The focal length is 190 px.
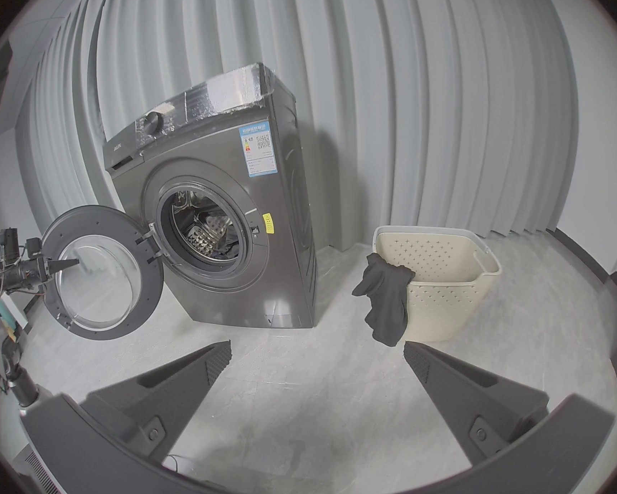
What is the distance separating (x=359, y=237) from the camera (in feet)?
3.82

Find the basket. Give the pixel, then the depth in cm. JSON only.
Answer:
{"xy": [443, 306], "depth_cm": 46.7}

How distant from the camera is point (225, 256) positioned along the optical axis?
679 millimetres

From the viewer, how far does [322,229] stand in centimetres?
112.4

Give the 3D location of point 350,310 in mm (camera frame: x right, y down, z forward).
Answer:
(182, 276, 774)

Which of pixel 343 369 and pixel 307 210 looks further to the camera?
pixel 307 210

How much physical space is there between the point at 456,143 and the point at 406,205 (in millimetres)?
445

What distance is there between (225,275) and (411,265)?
0.69 meters

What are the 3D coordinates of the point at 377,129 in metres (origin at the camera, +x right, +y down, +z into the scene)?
(0.326, -0.566, 0.773)

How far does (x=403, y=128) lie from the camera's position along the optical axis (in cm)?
77.0

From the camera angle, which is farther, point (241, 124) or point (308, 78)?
point (308, 78)

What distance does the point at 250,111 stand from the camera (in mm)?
319

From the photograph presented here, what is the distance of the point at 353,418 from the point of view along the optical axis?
418mm

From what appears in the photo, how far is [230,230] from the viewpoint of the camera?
694 mm

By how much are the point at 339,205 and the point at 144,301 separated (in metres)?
0.97

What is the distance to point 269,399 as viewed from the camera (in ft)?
1.64

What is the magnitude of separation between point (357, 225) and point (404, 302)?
29.25 inches

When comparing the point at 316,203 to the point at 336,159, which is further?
the point at 316,203
